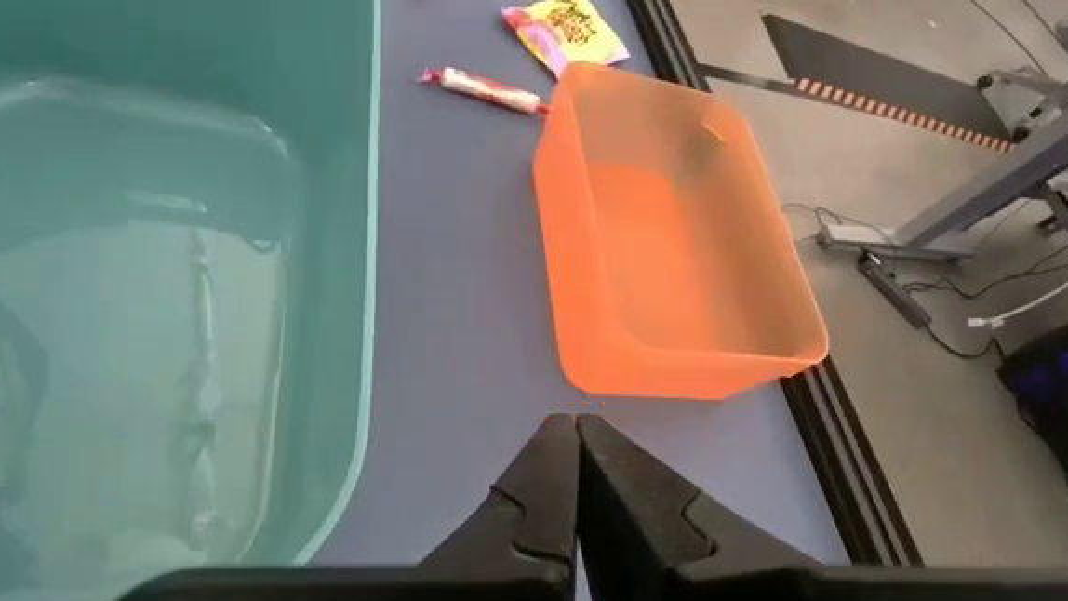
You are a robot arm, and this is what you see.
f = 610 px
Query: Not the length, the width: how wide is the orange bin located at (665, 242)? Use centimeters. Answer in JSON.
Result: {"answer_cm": 13.8}
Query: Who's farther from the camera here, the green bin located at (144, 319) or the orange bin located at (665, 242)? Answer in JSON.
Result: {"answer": "orange bin"}
